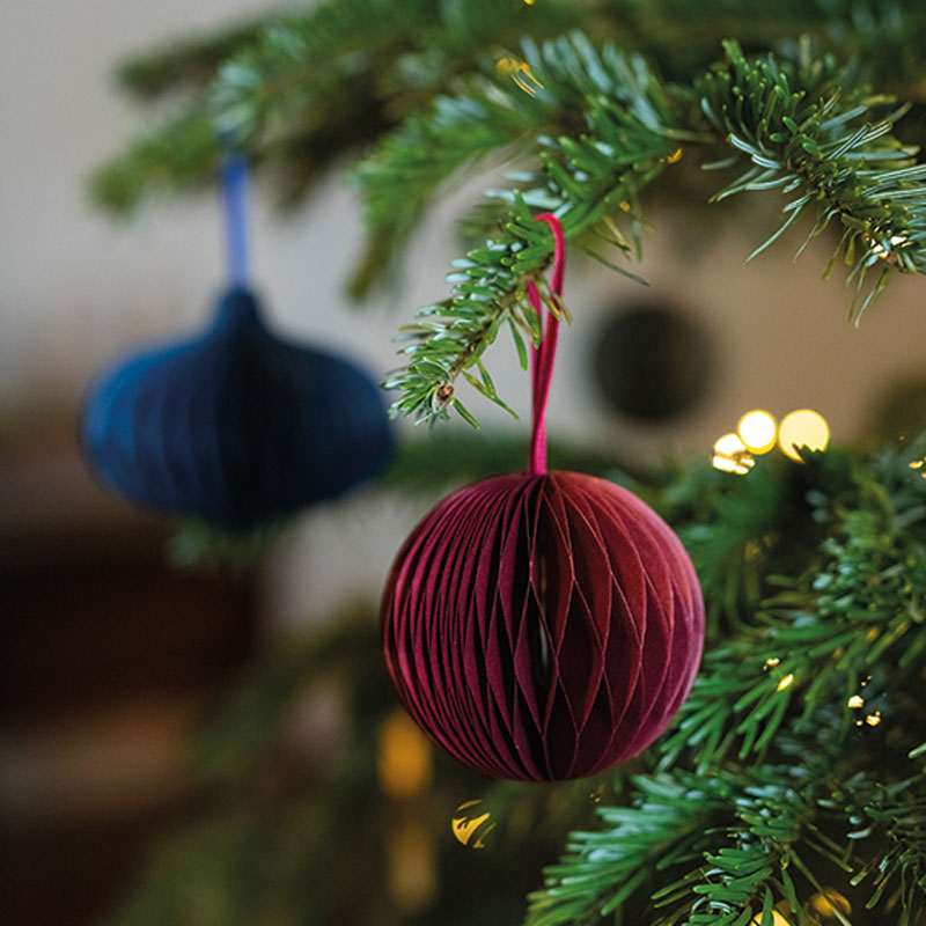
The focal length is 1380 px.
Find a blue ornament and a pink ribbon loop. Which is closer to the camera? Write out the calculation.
Blue ornament: at (235, 424), depth: about 47.5 cm
Pink ribbon loop: at (545, 348), depth: about 29.8 cm
Compare the depths: 29.8 < 47.5
Closer: pink ribbon loop
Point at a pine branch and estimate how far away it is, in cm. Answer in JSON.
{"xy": [559, 190], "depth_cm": 31.1}
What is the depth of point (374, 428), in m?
0.506
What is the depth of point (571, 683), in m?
0.288
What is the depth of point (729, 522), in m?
0.387
